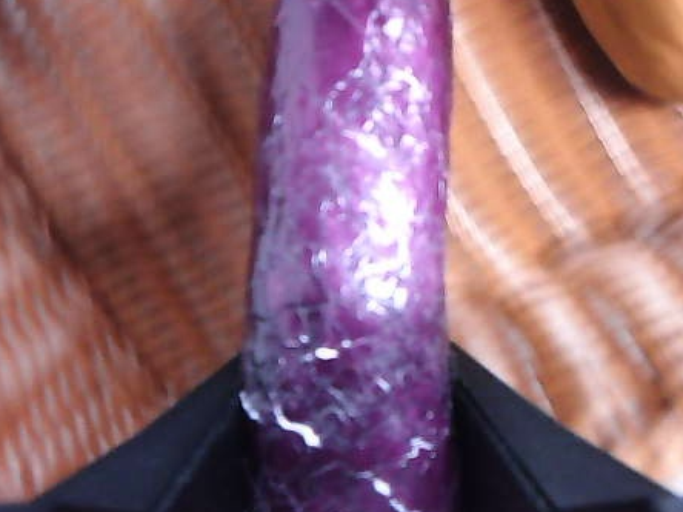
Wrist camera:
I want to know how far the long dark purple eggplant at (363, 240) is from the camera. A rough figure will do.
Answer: roughly 3 in
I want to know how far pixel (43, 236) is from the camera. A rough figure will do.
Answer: roughly 7 in
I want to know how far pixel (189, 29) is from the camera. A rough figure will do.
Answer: roughly 7 in
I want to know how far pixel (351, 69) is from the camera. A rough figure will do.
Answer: roughly 4 in
